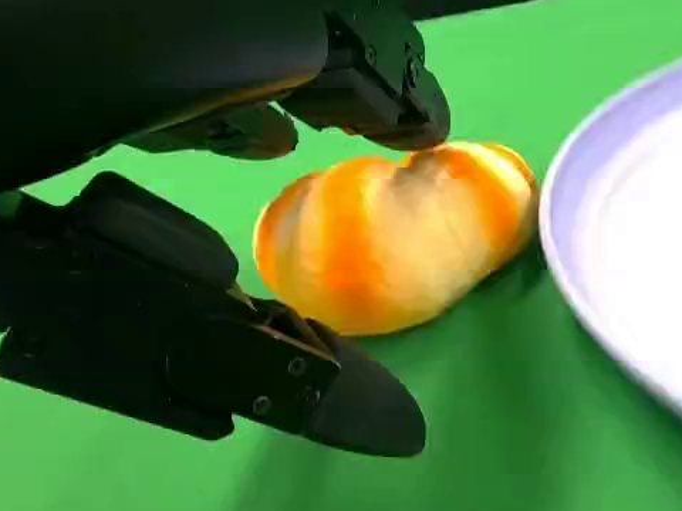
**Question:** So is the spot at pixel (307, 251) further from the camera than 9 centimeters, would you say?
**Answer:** yes

